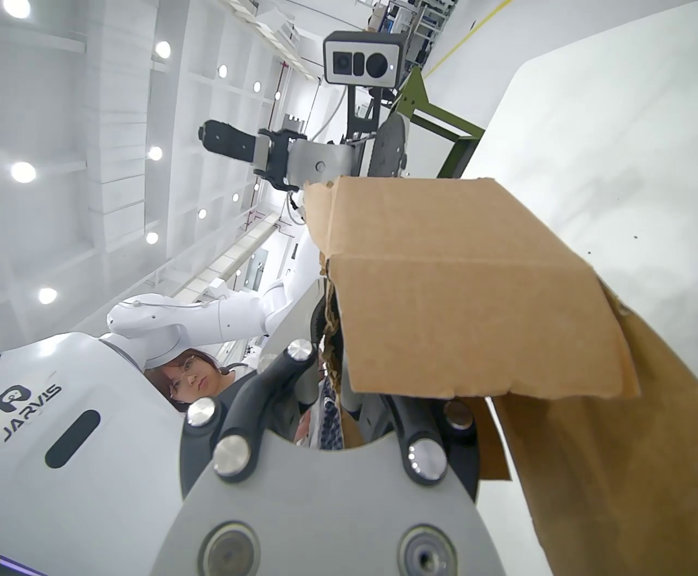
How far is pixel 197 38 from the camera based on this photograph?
12.121 feet

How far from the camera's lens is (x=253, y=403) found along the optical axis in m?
0.067

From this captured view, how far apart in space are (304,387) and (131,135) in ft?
16.524

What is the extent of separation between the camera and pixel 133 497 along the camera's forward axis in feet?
0.897

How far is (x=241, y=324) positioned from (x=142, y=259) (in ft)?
16.548

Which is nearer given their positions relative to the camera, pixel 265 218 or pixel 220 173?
pixel 220 173

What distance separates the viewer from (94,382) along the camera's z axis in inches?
12.15

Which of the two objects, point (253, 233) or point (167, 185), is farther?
point (253, 233)

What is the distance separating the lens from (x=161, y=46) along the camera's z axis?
3.424 metres

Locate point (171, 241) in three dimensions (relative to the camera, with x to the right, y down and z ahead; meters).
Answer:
(-3.162, -0.634, 4.799)

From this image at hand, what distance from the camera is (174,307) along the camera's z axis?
0.478 m

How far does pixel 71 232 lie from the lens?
3.334m

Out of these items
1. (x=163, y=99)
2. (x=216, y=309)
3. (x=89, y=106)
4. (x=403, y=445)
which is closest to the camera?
(x=403, y=445)

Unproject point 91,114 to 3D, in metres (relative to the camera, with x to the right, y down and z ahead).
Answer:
(-3.189, -2.067, 3.060)

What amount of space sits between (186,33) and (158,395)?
5.237 meters

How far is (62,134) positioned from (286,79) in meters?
4.725

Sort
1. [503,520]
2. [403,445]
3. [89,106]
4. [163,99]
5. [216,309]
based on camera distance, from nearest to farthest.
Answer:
[403,445] < [503,520] < [216,309] < [89,106] < [163,99]

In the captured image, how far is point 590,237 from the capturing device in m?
0.232

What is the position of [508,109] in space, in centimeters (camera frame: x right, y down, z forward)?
(30.3, -29.6, 43.8)

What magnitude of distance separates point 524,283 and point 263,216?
22.861 ft

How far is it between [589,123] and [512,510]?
1.343 ft

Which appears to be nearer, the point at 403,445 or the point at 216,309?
the point at 403,445

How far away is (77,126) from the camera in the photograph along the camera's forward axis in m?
3.045
